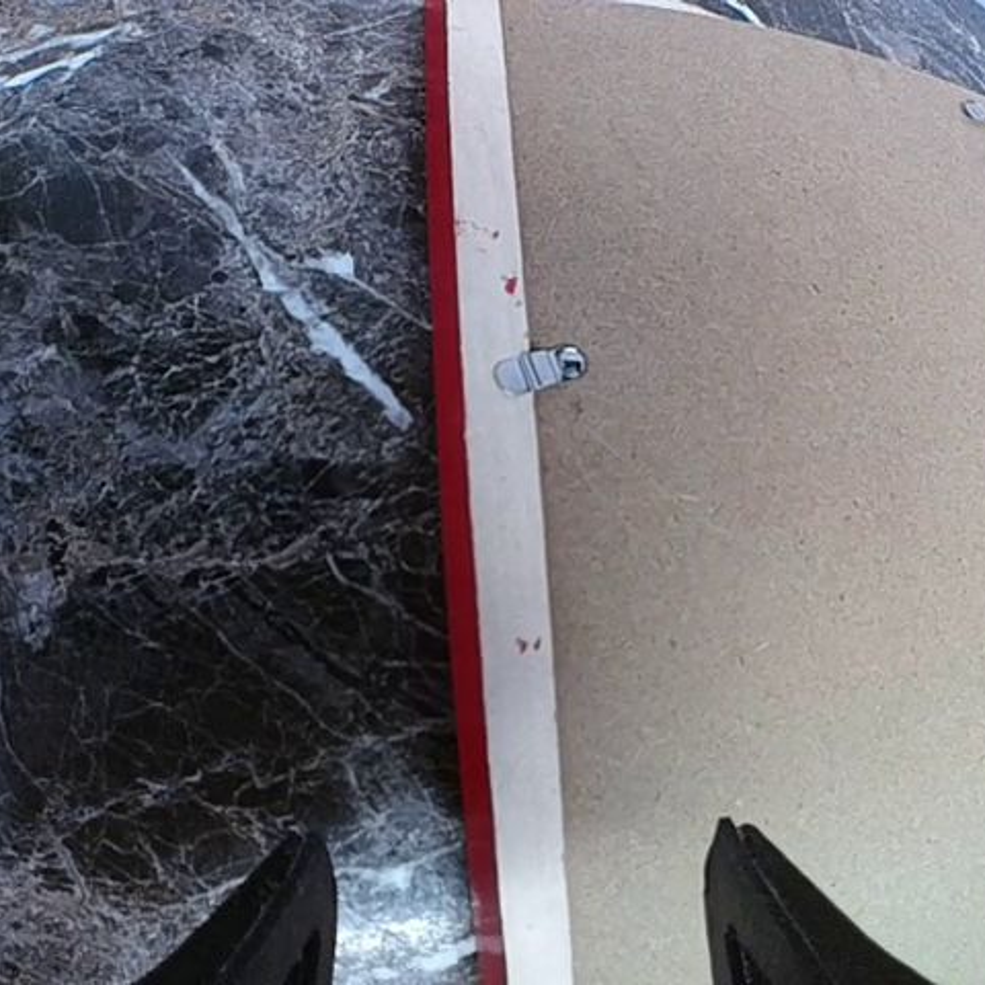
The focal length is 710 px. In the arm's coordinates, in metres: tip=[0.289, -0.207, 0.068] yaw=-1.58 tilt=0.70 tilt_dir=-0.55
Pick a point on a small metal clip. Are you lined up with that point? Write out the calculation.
Small metal clip: pixel (534, 370)
Where the gripper would land if it went straight down: (418, 785)
Gap right in the image ≈ 0.019 m
Gap up in the image ≈ 0.087 m
Image right, in the arm's axes = (cos(yaw), sin(yaw)) = (cos(-1.58), sin(-1.58)) = (-0.009, -1.000)
Image up, in the arm's axes = (-sin(yaw), cos(yaw)) = (1.000, -0.009)
Move = gap right × image right + gap up × image up = 0.019 × (-0.009, -1.000) + 0.087 × (1.000, -0.009) = (0.087, -0.020) m
New position = tip + move = (0.289, -0.207) + (0.087, -0.020) = (0.376, -0.227) m
Distance to move = √(0.087² + (-0.020)²) = 0.089 m
Lined up (within 0.02 m)? 0.089 ≥ 0.02, so no
